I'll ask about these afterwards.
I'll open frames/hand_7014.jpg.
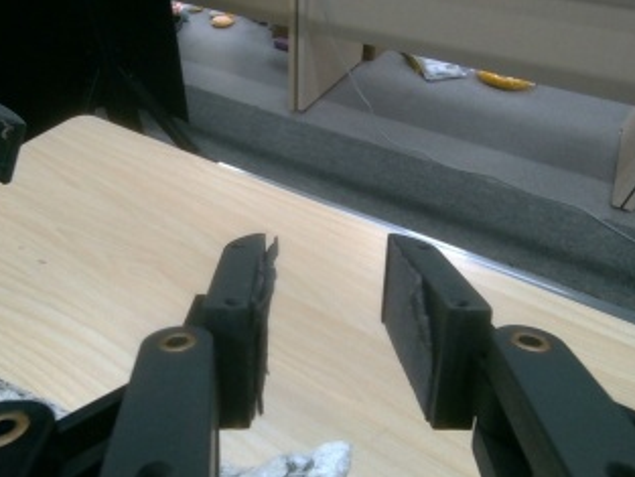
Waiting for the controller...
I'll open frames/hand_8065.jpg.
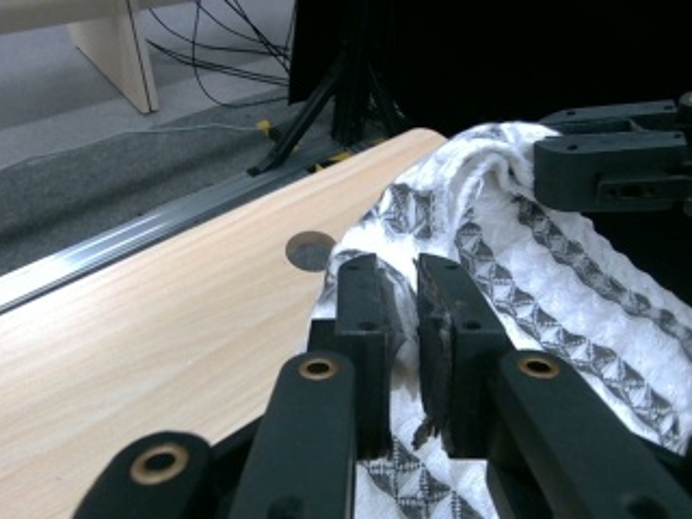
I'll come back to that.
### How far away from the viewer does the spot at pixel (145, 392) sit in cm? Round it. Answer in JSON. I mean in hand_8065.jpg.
{"estimate_cm": 33}

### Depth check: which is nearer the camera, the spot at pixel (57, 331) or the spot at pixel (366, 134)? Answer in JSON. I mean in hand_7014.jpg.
{"estimate": "spot at pixel (57, 331)"}

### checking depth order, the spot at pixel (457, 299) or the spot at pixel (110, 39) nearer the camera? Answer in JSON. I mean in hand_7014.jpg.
{"estimate": "spot at pixel (457, 299)"}

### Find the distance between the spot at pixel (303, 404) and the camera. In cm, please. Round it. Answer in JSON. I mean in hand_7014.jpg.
{"estimate_cm": 31}

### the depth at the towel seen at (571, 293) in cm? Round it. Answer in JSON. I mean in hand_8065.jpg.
{"estimate_cm": 17}

